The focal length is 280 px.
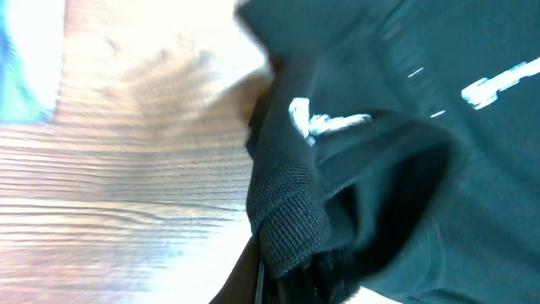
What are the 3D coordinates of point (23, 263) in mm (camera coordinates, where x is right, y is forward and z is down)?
(-196, 215, 87)

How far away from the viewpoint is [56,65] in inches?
7.58

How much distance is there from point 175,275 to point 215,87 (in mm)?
162

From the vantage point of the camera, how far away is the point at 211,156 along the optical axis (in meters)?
0.221

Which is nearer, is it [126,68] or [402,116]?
[126,68]

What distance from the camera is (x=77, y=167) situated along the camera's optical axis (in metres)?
0.208

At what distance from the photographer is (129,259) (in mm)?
226

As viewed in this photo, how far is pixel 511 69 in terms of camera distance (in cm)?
22.9

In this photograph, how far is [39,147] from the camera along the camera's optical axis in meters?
0.202

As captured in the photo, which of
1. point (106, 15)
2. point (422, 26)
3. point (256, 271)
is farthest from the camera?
point (422, 26)

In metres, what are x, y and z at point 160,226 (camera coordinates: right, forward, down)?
(-0.091, 0.225, 0.061)

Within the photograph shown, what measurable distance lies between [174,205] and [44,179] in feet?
0.320

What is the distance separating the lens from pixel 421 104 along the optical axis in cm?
22.8

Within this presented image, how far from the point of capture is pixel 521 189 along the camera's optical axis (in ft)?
0.783

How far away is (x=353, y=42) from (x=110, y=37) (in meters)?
0.183

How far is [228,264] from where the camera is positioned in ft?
0.785

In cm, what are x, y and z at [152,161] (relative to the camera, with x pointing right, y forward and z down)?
(-9.3, 21.5, 0.7)

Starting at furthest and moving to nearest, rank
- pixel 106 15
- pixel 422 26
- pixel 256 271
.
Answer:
1. pixel 422 26
2. pixel 106 15
3. pixel 256 271

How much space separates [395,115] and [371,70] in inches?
1.66

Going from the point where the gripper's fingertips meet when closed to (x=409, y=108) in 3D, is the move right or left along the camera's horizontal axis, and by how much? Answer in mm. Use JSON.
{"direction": "right", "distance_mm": 117}

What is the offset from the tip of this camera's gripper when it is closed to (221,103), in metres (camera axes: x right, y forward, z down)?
(-0.038, 0.120, -0.072)

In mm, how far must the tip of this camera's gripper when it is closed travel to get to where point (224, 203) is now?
140

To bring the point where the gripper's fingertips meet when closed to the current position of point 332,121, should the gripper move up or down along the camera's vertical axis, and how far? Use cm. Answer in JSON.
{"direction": "up", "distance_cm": 5.8}

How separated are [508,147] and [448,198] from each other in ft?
0.221

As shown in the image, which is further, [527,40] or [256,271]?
[527,40]

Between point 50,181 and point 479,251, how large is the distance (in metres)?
0.361
